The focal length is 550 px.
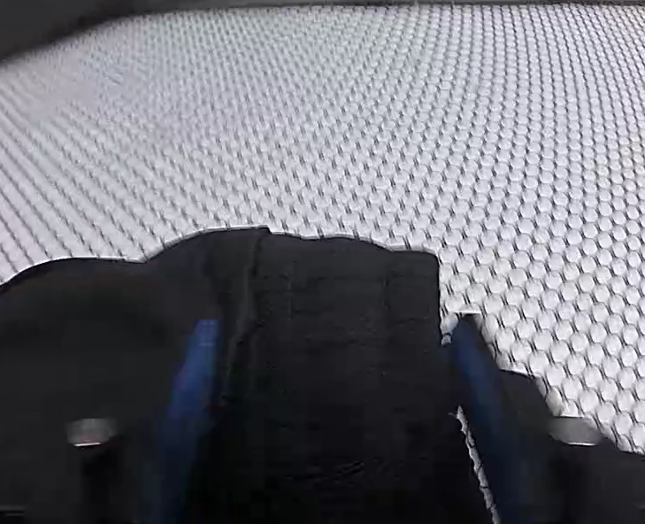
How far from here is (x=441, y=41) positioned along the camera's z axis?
374 millimetres

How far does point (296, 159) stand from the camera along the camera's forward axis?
0.308 meters

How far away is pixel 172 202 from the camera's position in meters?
0.287

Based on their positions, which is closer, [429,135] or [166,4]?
[429,135]

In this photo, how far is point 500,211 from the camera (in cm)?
27.4

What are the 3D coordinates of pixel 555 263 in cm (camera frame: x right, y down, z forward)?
(11.4, 0.3, 25.1)

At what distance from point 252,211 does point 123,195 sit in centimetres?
7.5

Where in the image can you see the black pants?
[343, 292]

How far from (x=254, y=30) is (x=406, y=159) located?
177 millimetres

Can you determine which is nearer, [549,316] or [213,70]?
[549,316]

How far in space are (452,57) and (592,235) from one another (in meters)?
0.176

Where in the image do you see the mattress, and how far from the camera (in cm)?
[396,115], 32.7 cm

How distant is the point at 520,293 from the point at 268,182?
146mm

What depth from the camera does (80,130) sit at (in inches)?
13.01

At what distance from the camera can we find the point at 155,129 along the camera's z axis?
329 millimetres

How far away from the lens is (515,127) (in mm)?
314

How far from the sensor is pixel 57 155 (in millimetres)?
315

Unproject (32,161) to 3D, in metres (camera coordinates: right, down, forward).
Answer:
(-0.187, -0.059, 0.311)

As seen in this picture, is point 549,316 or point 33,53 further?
point 33,53
